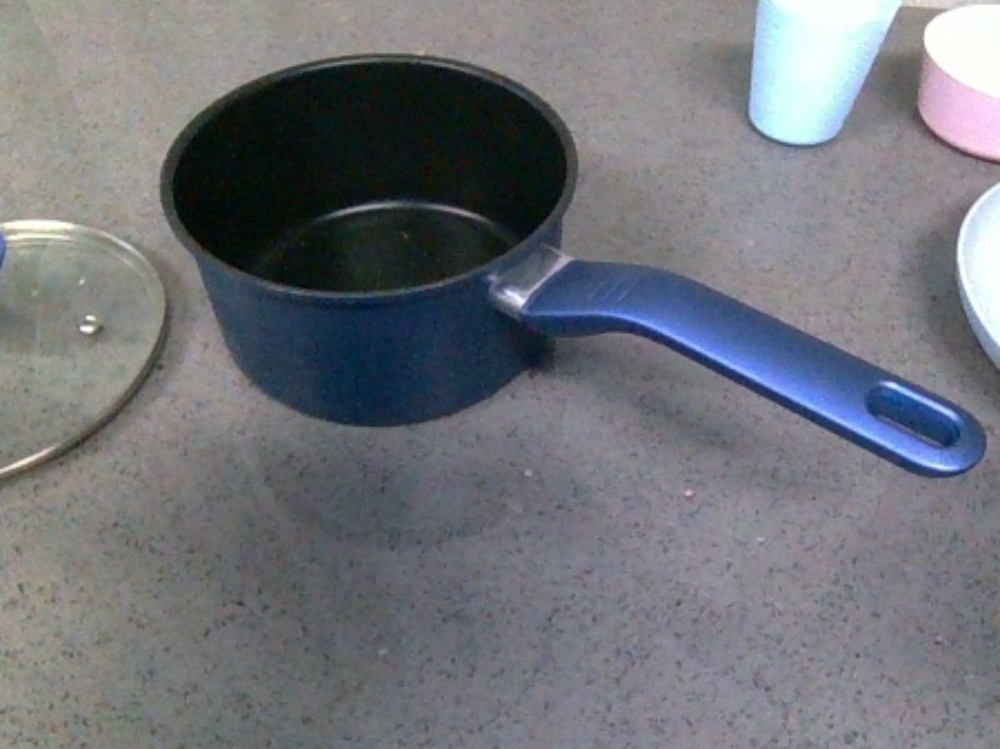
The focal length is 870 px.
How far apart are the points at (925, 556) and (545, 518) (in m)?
0.155
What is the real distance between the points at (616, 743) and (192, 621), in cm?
16.4
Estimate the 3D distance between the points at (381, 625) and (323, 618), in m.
0.022
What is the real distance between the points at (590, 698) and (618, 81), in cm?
42.2
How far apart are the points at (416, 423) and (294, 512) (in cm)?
6.4
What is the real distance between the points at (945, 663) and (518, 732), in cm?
16.1
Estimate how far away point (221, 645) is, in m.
0.319
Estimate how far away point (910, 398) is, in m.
0.276
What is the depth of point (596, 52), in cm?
60.9
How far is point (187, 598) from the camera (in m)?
0.331
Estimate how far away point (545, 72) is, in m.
0.577
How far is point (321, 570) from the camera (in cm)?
33.9
